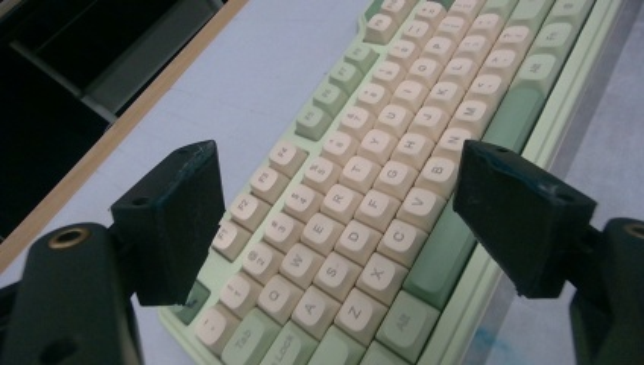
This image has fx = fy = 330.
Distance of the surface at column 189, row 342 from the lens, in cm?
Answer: Close to 16.4 cm.
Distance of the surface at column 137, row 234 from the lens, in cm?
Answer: Close to 7.2 cm.
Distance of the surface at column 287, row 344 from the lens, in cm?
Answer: Close to 14.1 cm.
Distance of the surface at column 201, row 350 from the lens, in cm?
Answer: Close to 15.9 cm.
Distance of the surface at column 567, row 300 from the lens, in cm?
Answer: Close to 13.6 cm.
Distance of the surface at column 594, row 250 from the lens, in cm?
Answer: Close to 7.0 cm.
